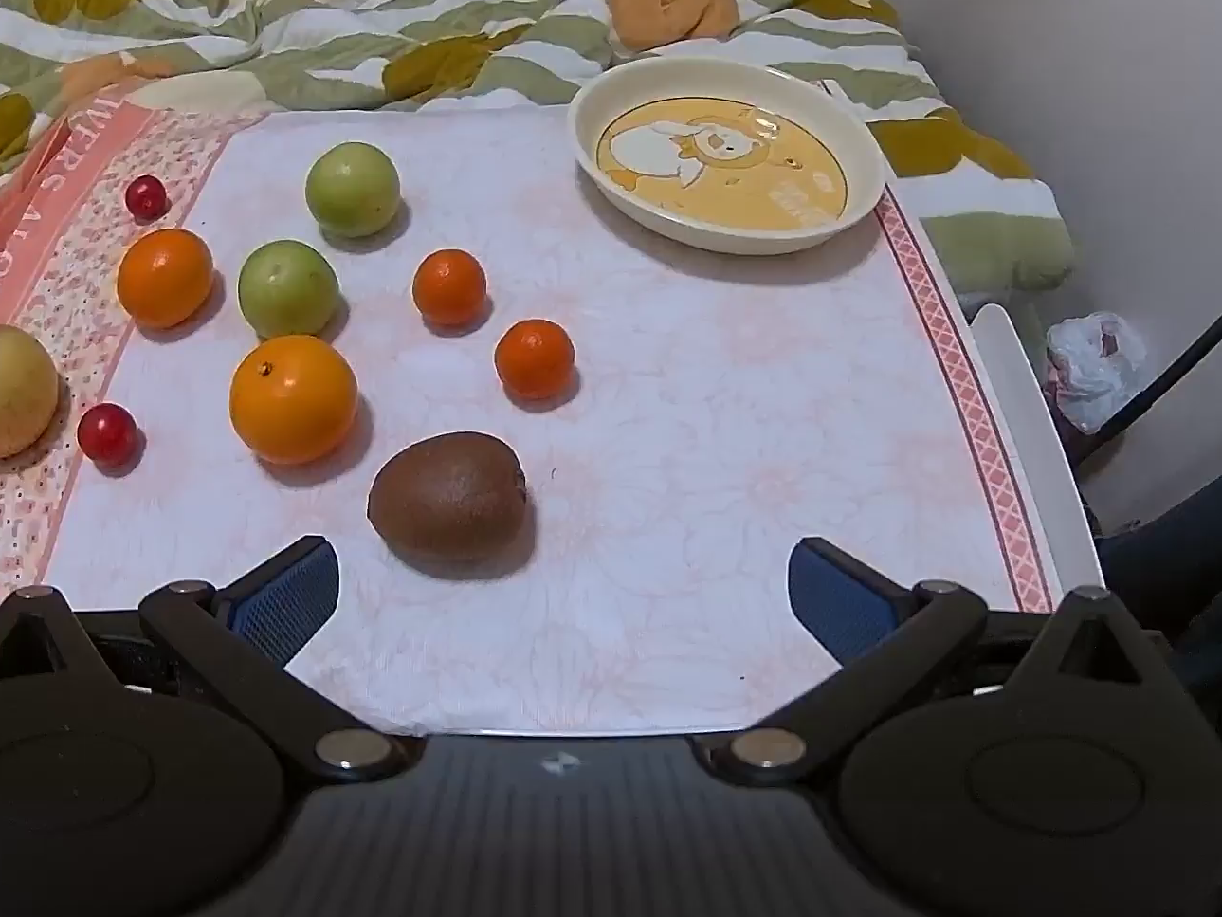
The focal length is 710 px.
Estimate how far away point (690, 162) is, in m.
0.432
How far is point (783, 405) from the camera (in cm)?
32.9
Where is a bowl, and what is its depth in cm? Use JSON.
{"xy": [735, 157], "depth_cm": 43.7}
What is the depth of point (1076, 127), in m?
0.729
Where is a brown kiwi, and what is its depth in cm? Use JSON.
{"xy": [450, 496], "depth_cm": 26.1}
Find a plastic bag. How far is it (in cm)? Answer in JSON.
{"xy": [1098, 355], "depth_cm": 68.1}
